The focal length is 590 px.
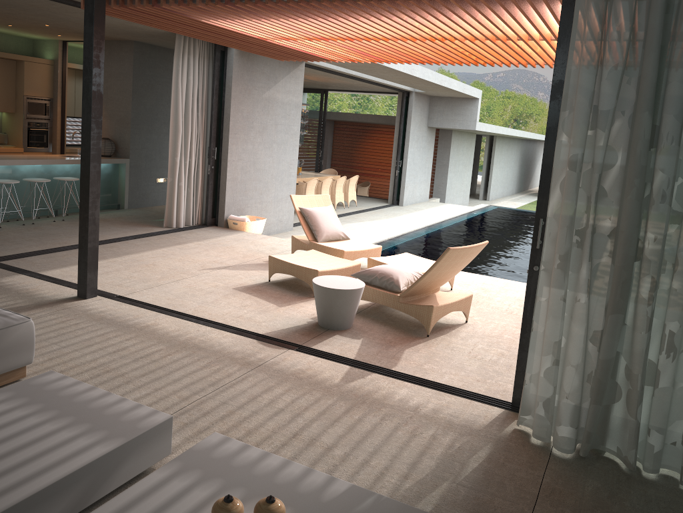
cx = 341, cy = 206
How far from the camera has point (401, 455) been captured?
126 inches

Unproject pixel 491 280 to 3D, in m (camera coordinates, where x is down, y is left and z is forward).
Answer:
(0.94, -1.90, 7.49)

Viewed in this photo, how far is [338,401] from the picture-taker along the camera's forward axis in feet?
12.4

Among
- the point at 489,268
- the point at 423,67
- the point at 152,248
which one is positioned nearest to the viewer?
the point at 152,248

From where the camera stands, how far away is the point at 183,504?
89.1 inches

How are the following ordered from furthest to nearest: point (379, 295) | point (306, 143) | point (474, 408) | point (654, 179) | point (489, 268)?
point (306, 143) → point (489, 268) → point (379, 295) → point (474, 408) → point (654, 179)

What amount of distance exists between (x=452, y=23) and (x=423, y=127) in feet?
40.0

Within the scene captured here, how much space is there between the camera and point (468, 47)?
6949 millimetres

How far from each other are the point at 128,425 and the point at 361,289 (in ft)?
8.76

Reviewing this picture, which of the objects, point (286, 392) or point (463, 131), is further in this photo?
point (463, 131)

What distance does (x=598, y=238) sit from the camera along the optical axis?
3333 millimetres

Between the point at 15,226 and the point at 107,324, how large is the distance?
174 inches

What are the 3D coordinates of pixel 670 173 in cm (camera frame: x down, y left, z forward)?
(-17, -169, 303)

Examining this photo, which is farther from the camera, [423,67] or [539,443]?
[423,67]

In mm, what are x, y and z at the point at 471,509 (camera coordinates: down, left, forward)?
(1427, -616, 2787)

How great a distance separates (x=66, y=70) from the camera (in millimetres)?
11280

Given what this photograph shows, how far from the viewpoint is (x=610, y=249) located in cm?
333

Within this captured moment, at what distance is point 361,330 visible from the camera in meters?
5.23

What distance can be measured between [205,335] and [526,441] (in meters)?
2.55

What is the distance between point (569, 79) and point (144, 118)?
29.0 ft

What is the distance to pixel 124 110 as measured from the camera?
34.3 ft

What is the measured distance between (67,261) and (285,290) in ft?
8.48

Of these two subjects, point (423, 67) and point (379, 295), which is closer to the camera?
point (379, 295)
